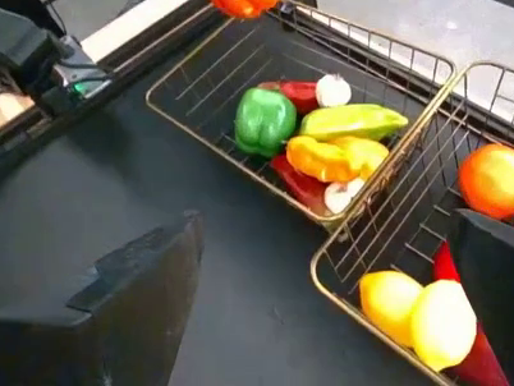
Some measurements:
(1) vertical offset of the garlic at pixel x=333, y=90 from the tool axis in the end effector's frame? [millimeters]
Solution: 50 down
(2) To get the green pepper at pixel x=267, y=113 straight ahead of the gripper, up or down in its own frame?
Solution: down
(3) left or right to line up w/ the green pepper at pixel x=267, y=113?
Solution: left
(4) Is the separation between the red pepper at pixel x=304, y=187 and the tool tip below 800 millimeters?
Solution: Yes
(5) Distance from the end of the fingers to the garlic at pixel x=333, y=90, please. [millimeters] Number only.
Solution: 429
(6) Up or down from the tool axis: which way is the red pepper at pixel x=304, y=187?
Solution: down
